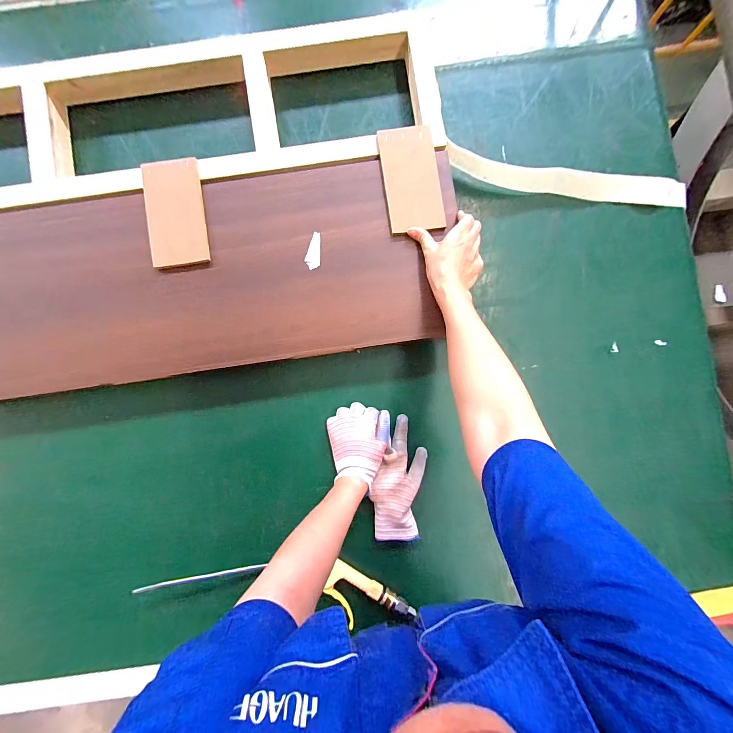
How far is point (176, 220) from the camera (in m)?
0.494
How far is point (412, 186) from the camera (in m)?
0.500
